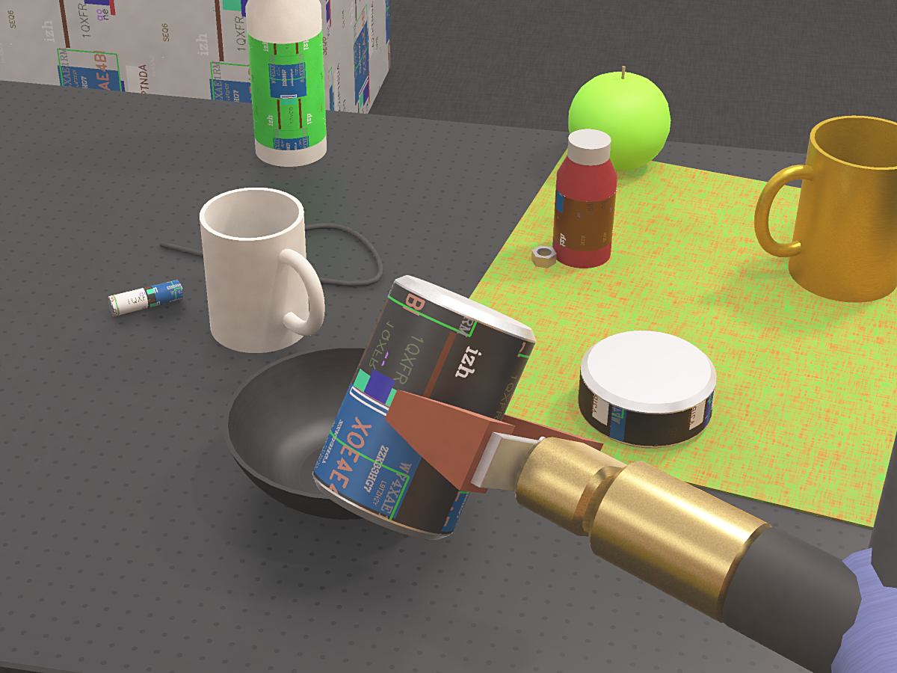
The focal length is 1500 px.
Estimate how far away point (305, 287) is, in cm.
101.2
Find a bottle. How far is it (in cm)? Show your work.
Location: (584, 201)
Edge pixels: (579, 268), (590, 129)
Apparent size = sqrt((590 - 579)**2 + (268 - 129)**2) = 139 px
Physical size ~ 10.1 cm
Depth = focal length * physical size / apparent size = 1500 * 10.1 / 139 = 109.0 cm
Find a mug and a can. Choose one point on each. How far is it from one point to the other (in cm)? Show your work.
Mug: at (259, 271), depth ~ 97.2 cm
Can: at (646, 389), depth ~ 92.1 cm
Gap across the image ~ 25.6 cm
Depth gap = 97.2 - 92.1 = 5.1 cm
Straight-line distance = sqrt(gap across the image**2 + depth gap**2) = sqrt(25.6**2 + 5.1**2) = 26.1 cm
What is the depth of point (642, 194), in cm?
118.6
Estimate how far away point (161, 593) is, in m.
0.825
